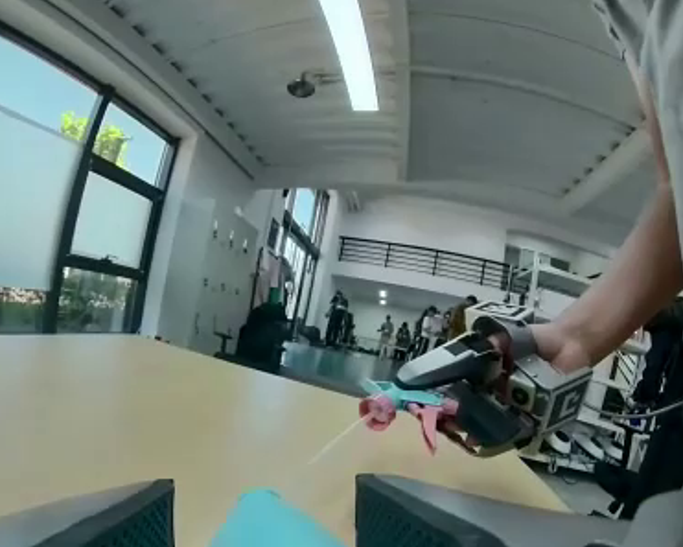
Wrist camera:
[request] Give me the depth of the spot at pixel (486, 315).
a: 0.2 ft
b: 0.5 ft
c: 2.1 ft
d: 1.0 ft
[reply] d: 1.0 ft
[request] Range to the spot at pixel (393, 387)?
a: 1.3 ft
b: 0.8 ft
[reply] b: 0.8 ft
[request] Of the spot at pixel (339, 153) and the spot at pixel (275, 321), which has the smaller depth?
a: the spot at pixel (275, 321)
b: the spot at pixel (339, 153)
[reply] a: the spot at pixel (275, 321)
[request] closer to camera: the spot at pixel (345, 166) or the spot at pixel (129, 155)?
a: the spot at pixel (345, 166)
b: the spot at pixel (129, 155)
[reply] b: the spot at pixel (129, 155)
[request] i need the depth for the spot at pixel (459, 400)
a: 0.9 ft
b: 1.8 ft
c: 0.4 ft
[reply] a: 0.9 ft
